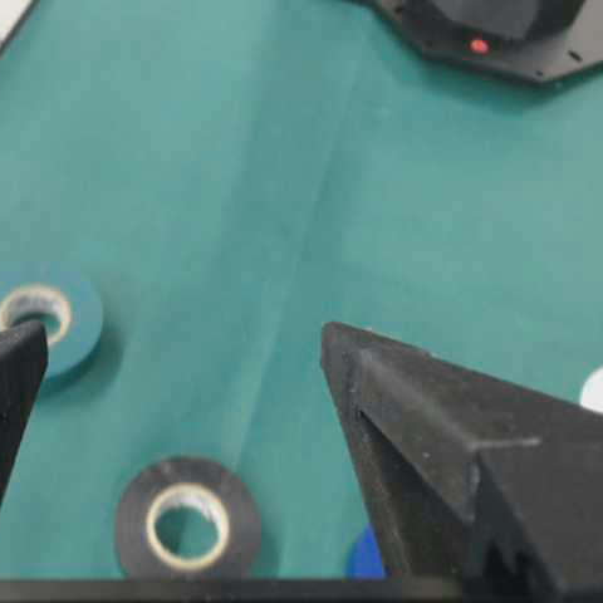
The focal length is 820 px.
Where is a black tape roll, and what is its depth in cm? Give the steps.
Location: (199, 484)
Edge pixels: (116, 518), (259, 518)
Apparent span = 259 - 116 = 143 px
Physical span ~ 6.4 cm
Distance from the camera = focal length * physical span / apparent span = 820 * 6.4 / 143 = 36.7 cm
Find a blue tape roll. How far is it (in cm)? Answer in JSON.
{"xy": [38, 289], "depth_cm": 42.6}
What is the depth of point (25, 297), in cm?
42.3
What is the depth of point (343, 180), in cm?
51.4
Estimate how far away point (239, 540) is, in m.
0.360
